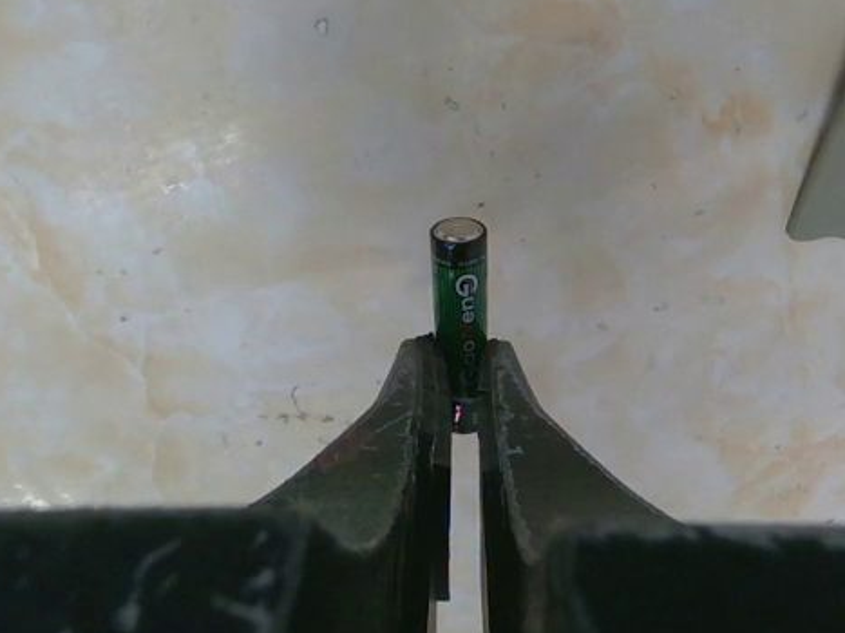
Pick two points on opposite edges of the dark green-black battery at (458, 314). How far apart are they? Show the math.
Real span ~ 3.5 cm
Edges: (458, 217), (458, 431)
Span in pixels = 431 - 217 = 214 px
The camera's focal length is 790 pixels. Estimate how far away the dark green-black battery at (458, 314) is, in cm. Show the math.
Depth = focal length * real span / span in pixels = 790 * 3.5 / 214 = 12.9 cm
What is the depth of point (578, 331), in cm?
19.2
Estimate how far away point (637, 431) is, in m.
0.21
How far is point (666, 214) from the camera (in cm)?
17.8
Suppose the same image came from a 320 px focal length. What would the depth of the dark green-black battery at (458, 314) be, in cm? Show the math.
Depth = focal length * real span / span in pixels = 320 * 3.5 / 214 = 5.2 cm
